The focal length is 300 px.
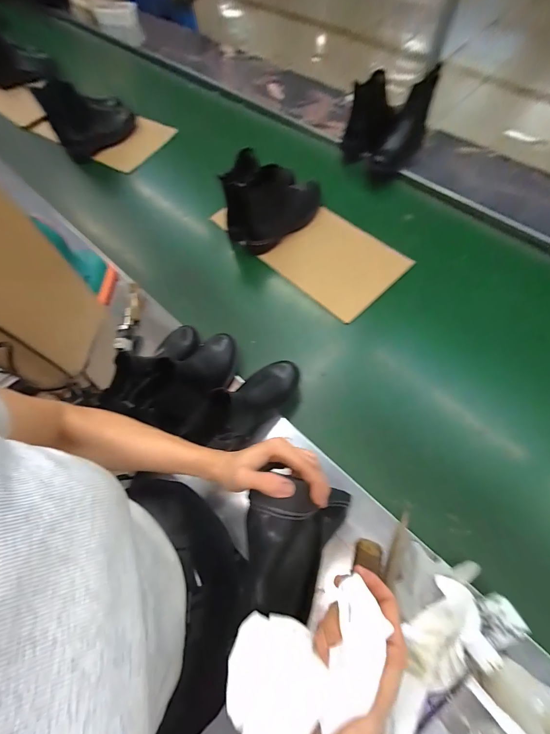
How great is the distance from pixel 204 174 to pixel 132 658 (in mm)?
1432

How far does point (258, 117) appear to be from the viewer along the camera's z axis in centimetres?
121.3

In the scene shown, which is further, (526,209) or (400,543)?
(526,209)

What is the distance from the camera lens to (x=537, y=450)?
72.0 cm

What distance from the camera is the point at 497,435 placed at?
29.97 inches

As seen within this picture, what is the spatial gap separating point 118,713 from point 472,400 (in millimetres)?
871

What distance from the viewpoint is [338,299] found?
0.847 meters

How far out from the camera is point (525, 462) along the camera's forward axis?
28.24 inches

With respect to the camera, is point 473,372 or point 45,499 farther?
point 473,372

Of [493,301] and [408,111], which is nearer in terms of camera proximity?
[493,301]

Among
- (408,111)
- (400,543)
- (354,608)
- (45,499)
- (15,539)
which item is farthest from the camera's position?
(408,111)

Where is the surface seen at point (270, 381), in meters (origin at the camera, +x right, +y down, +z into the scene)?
(-0.009, 0.032, 0.581)

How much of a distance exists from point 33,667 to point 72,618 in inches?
0.93

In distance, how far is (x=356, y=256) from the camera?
81.6cm

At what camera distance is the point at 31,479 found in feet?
0.619

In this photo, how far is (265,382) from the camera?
578mm

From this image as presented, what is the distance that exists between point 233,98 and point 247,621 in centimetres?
157.0

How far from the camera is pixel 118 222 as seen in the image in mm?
1283

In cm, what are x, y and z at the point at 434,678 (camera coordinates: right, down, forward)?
(21.3, 41.7, 37.7)

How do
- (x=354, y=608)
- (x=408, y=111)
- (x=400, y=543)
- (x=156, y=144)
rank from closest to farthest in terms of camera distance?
(x=354, y=608), (x=400, y=543), (x=408, y=111), (x=156, y=144)

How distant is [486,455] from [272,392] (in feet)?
1.919

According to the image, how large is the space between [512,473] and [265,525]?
0.707 m

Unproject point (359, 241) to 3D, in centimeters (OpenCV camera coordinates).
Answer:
(21.6, -31.7, 81.2)
